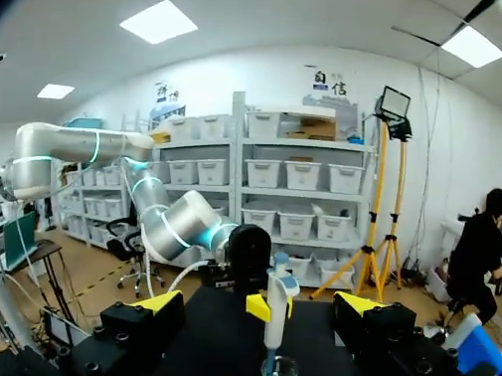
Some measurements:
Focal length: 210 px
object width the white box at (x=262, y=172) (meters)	0.25
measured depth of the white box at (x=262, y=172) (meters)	1.69
